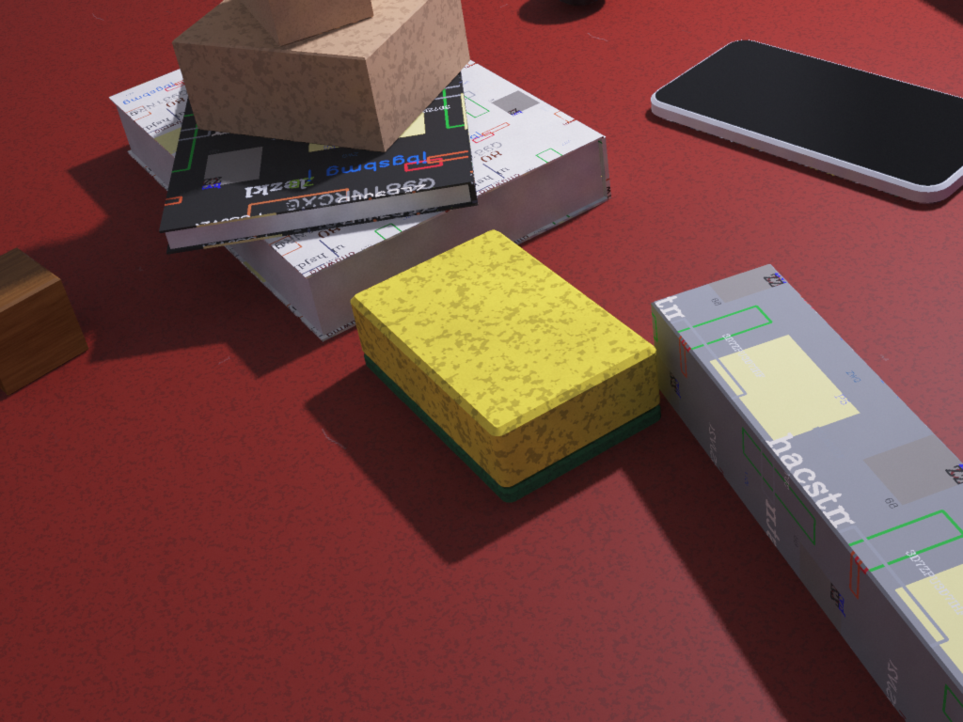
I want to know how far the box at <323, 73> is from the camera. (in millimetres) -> 538
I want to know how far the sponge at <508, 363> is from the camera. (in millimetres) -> 451
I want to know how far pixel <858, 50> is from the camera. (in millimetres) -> 648
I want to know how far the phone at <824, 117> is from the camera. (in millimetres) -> 589
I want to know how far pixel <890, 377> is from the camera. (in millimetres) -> 467
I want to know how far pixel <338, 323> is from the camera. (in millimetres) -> 531
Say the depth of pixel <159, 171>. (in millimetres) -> 639
